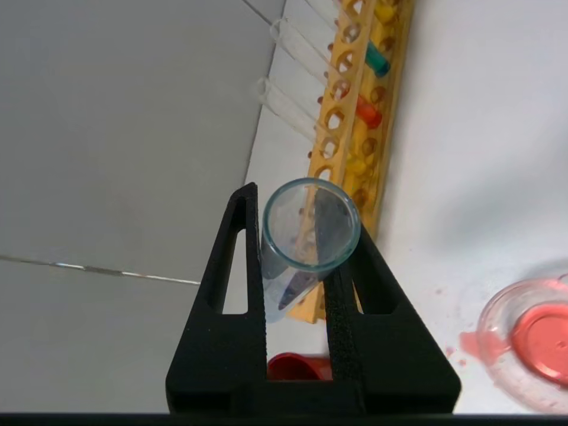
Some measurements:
For the spot at (566,108) and the spot at (389,119), whose distance to the camera is larger?
spot at (389,119)
For the spot at (134,237) and the spot at (296,82), whose distance to the camera is larger?
spot at (296,82)
Estimate the camera's range to the spot at (433,257). Answer in cm. Number only.
36.2
How far does the camera sit from the spot at (441,21)? Answer in cm. Number only.
41.4
What is the depth value of the spot at (102,287)? Answer in cm. Number only.
40.5
